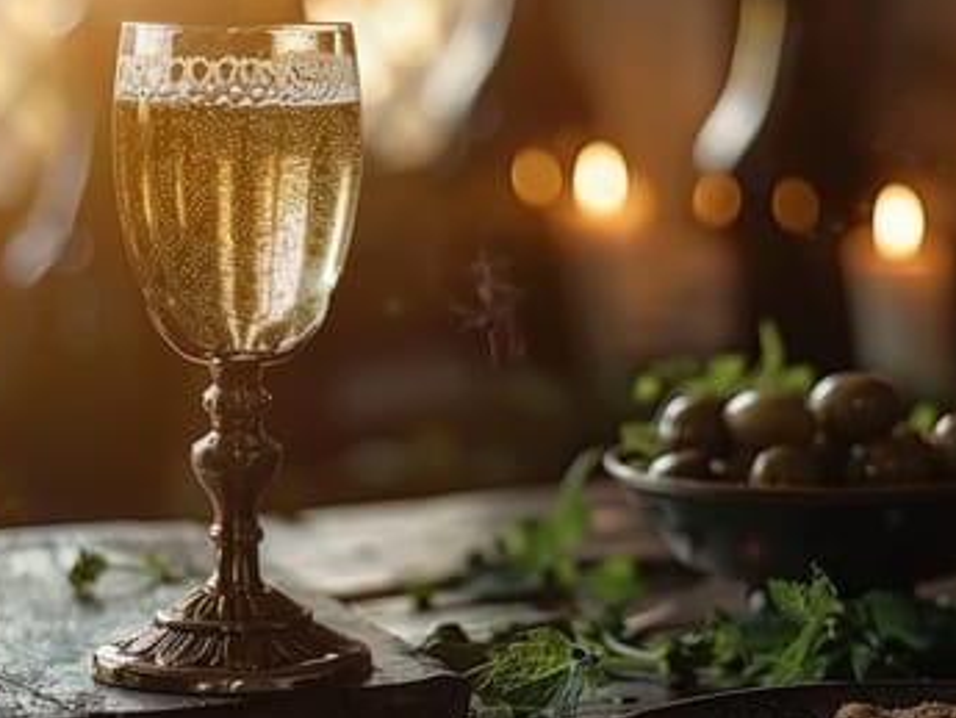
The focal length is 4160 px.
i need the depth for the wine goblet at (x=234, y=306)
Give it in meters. about 1.17 m
